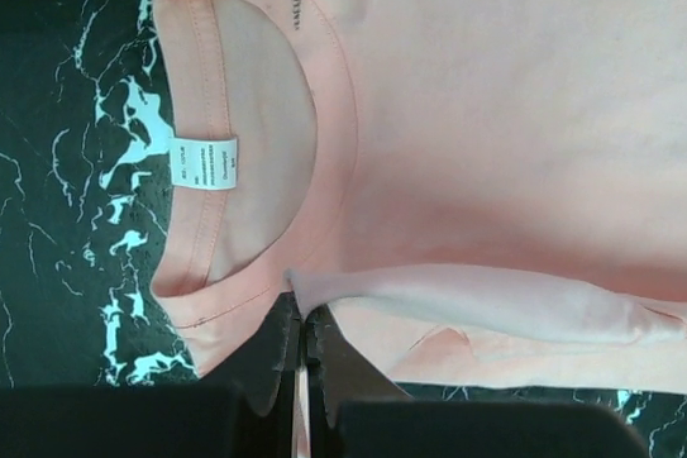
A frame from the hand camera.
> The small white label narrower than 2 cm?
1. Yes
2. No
2
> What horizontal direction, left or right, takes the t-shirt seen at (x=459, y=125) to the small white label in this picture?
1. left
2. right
1
